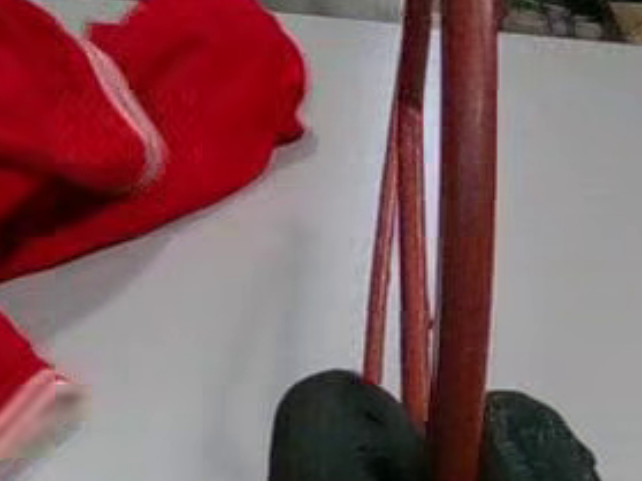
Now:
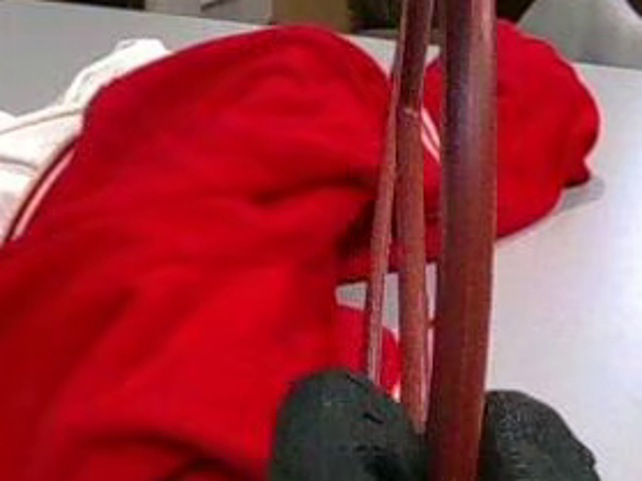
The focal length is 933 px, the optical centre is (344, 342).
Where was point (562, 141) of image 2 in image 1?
[270, 95]
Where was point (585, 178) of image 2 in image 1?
[298, 133]
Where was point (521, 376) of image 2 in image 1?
[227, 358]
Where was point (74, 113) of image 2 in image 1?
out of view
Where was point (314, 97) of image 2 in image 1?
out of view
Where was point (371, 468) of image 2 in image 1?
on the gripper
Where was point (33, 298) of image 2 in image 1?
out of view
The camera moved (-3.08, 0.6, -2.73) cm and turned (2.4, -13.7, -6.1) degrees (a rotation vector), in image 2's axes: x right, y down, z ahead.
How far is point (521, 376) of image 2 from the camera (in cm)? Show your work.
Same point in image 1: (227, 358)
Lens distortion: small
With the camera's turn undone = (227, 358) rotated by (-2.4, 13.7, 6.1) degrees = (448, 397)
Disparity in x = 448 - 521 = -73 px
Pixels from centre = 448 - 344 = 104 px
Depth = (focal length · move right - pixels from centre · move ahead) / disparity = (933 · (-3.08) - 104 · (-2.73)) / (-73) = (-2873.64 - (-283.92)) / (-73) = -2589.72 / (-73) = 35.5 cm
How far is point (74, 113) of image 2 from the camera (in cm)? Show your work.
Same point in image 1: out of view, so can't triangulate
Estimated depth ≈ 44.1 cm
